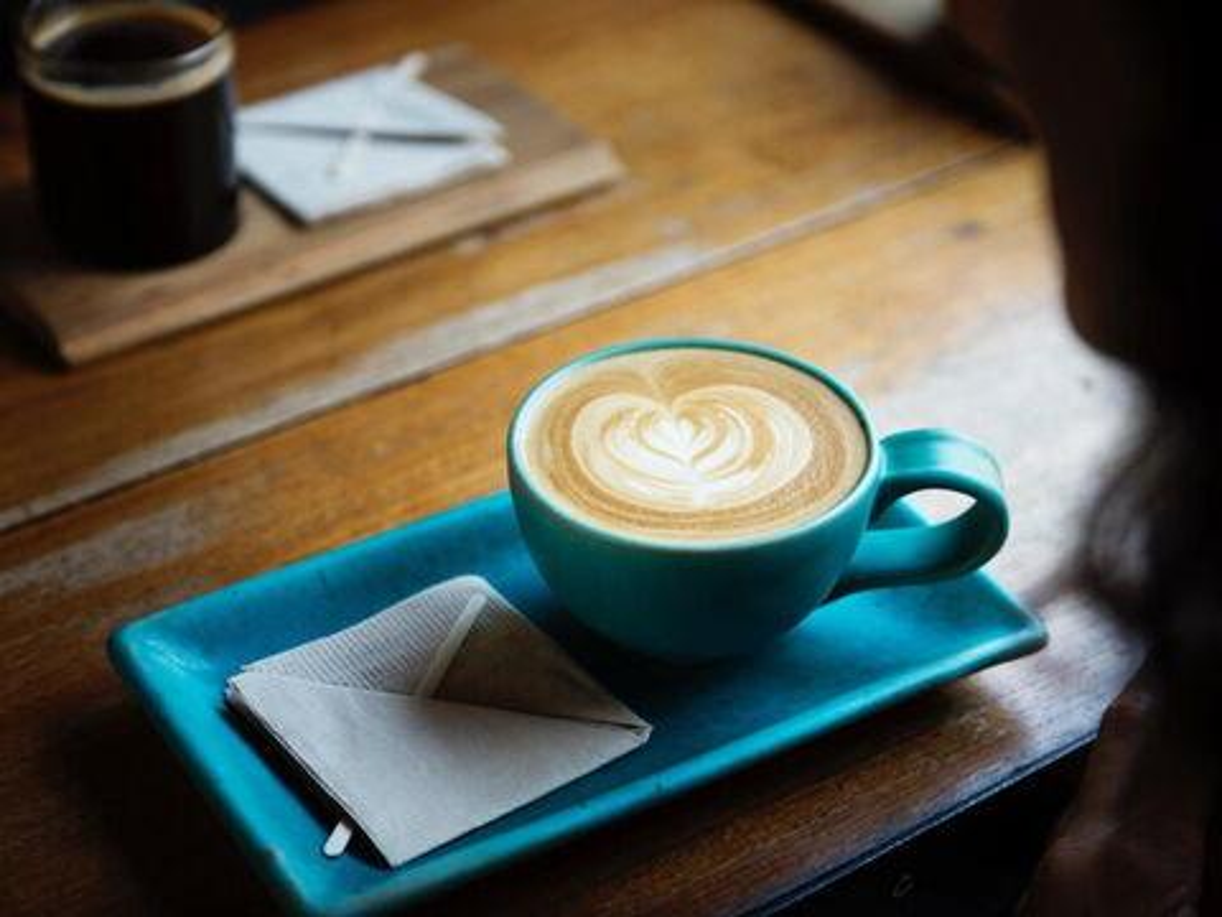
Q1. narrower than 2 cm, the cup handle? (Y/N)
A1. N

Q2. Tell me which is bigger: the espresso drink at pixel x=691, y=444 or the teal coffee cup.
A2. the teal coffee cup

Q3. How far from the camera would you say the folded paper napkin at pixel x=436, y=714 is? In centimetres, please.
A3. roughly 68.6 cm

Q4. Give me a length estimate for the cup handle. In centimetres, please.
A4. roughly 5.2 cm

